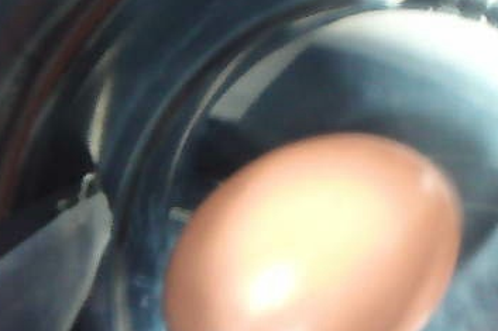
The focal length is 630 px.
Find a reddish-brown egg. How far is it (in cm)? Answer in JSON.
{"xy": [313, 254], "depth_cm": 10.3}
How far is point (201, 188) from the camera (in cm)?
16.6
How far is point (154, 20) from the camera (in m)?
0.146
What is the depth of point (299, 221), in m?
0.105
